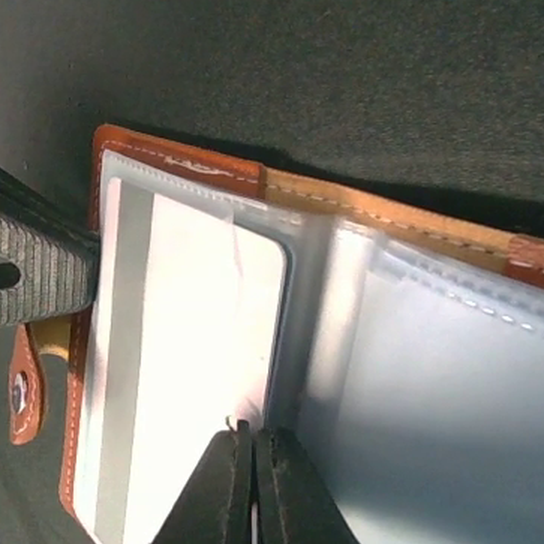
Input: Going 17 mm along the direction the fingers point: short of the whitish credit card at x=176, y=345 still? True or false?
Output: true
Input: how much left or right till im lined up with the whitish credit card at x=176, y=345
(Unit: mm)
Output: left by 16
